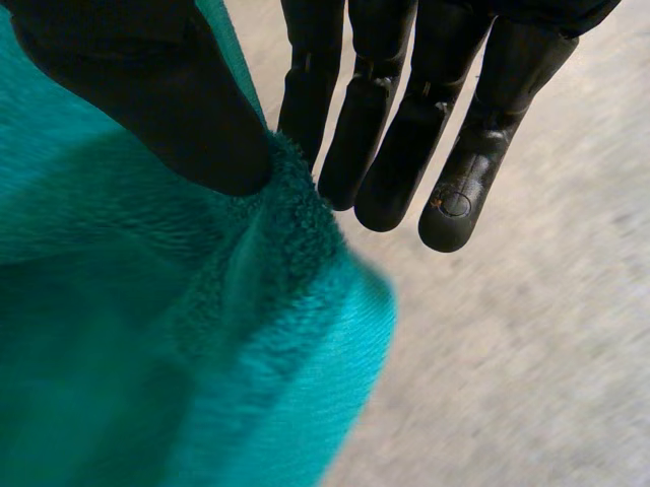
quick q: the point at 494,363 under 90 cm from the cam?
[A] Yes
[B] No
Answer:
A
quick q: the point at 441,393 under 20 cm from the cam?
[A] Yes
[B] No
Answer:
B
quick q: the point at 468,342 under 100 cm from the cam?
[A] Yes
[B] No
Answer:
A
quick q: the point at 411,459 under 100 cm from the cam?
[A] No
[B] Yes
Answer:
B
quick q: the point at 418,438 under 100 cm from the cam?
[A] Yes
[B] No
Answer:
A
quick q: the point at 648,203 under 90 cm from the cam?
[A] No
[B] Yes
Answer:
B
